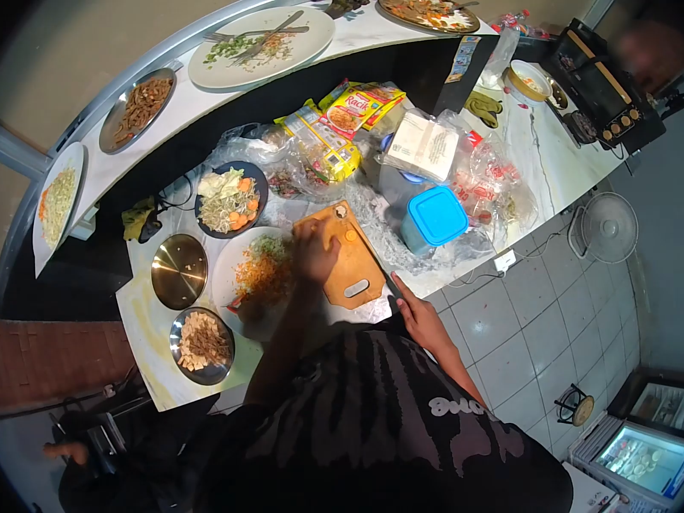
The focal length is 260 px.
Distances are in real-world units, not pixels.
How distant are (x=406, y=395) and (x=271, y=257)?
16.16 inches

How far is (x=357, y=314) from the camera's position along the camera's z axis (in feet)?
1.852

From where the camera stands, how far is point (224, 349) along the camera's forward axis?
22.07 inches

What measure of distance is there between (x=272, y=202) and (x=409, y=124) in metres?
0.375

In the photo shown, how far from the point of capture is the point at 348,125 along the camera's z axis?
581mm

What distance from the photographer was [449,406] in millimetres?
236

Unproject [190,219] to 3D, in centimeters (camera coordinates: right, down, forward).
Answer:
(-41.3, -10.4, 62.9)

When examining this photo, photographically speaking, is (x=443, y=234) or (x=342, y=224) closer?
(x=443, y=234)

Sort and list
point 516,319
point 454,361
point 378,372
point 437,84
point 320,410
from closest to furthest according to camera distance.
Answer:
point 320,410
point 378,372
point 454,361
point 437,84
point 516,319

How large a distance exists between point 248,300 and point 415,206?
405mm

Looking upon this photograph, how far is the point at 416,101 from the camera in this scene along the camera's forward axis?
2.022 ft

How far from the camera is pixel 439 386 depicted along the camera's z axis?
0.905 feet

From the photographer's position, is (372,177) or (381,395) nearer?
(381,395)

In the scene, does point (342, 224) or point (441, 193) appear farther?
point (342, 224)

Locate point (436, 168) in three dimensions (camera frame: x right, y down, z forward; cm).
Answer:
(14.8, -14.0, 38.0)

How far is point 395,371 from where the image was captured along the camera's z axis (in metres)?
0.321

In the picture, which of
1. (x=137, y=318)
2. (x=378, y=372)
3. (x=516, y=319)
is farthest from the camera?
(x=516, y=319)

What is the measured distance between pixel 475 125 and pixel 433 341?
2.061 feet

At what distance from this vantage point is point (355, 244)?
0.582m

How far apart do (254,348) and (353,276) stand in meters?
0.286

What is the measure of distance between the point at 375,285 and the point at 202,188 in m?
0.478

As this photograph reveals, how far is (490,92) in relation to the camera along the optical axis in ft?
2.167

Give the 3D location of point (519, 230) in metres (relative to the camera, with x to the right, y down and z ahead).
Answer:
(0.475, -0.073, 0.590)
